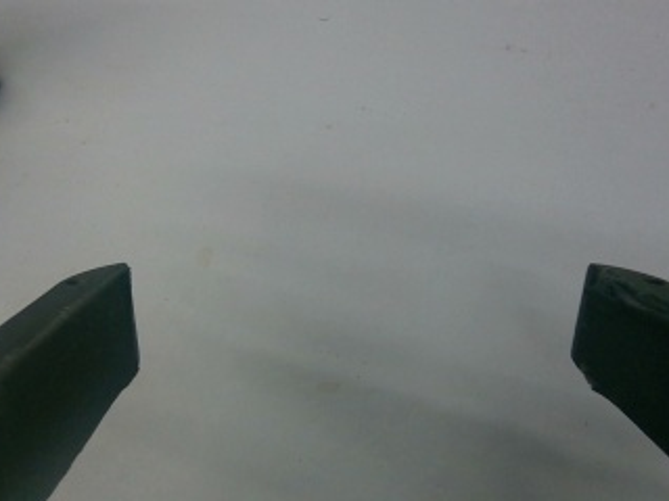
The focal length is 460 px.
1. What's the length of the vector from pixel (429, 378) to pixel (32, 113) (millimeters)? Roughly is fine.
approximately 193 mm
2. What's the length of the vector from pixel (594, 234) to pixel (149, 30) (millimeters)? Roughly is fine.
approximately 201 mm
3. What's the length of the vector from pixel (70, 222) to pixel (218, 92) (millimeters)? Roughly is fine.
approximately 75 mm
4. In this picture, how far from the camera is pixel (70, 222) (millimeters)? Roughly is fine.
approximately 159 mm
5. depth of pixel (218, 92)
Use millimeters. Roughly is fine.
approximately 180 mm
